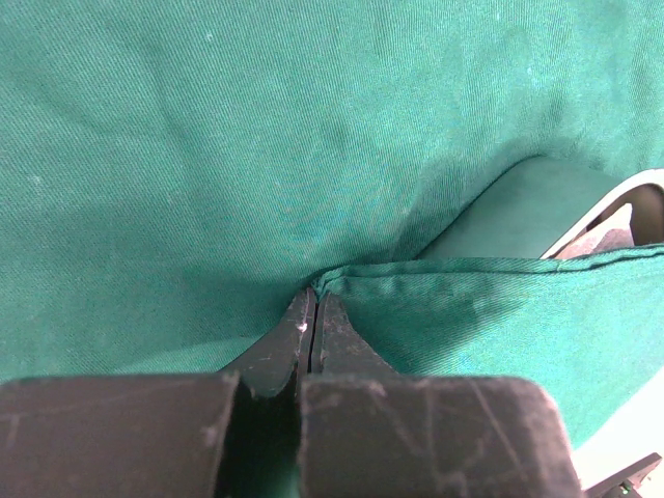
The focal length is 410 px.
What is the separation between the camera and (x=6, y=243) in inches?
3.82

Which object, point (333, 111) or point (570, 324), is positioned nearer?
point (333, 111)

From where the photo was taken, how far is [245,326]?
137mm

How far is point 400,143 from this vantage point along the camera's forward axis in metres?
0.127

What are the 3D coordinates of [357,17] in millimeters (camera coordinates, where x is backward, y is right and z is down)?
(-106, 6, -63)

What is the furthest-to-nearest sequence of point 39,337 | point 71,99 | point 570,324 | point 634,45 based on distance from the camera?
point 634,45 > point 570,324 > point 39,337 > point 71,99

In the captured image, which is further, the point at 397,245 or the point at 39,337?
the point at 397,245

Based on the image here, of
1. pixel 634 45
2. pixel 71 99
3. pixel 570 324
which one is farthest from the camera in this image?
pixel 634 45

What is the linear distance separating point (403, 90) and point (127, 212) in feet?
0.276

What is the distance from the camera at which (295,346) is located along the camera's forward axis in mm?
92

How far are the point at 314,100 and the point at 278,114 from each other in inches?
0.42

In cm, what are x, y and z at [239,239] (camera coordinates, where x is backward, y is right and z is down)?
(-11.6, -2.7, -0.5)

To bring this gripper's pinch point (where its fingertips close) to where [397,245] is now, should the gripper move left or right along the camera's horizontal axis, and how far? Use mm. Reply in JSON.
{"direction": "right", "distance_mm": 29}

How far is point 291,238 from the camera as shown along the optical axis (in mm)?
124

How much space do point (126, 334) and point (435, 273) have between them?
96 millimetres

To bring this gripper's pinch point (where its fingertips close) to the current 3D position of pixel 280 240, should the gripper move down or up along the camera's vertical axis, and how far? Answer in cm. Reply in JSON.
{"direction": "up", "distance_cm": 2.1}

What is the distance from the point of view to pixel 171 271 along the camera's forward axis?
0.114 metres

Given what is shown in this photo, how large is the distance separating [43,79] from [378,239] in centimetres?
10.0

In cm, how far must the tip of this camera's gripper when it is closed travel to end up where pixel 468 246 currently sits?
5.9

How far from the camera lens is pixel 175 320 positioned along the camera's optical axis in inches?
4.87

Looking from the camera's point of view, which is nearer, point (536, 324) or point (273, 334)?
point (273, 334)

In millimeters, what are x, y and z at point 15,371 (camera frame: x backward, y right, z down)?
(-113, -90, 33)

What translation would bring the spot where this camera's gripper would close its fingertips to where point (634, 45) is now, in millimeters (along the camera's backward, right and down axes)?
(-12, 126, -101)

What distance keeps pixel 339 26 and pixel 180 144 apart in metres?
0.051

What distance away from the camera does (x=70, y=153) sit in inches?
3.72

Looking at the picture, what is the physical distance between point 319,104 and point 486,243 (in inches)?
3.14

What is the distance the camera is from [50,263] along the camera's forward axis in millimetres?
103
